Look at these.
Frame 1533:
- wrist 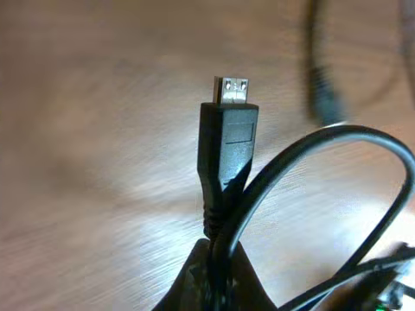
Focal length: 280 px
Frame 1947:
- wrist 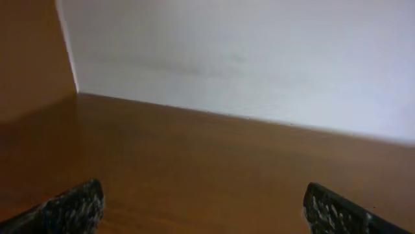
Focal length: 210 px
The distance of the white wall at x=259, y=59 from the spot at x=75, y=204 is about 55.4 centimetres.
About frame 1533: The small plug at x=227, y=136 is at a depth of 7.7 centimetres.
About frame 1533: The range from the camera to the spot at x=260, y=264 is 22.7 centimetres.
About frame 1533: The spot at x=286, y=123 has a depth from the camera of 19.5 centimetres.
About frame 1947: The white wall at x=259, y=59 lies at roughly 56.2 centimetres from the camera.
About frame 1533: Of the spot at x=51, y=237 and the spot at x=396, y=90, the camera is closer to the spot at x=51, y=237.
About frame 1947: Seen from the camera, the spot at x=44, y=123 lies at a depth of 50.5 centimetres.
